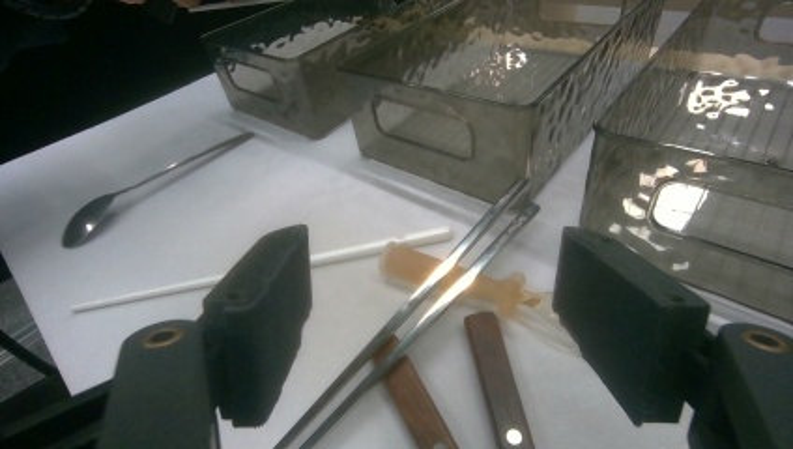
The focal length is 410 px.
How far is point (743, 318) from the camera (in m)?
0.190
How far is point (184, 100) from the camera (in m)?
0.492
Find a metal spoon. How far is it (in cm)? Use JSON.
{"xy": [83, 223], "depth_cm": 31.5}
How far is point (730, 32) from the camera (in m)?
0.336
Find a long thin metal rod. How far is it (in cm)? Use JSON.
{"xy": [519, 188], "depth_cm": 24.8}
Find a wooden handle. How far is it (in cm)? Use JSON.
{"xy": [500, 388], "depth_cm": 17.5}
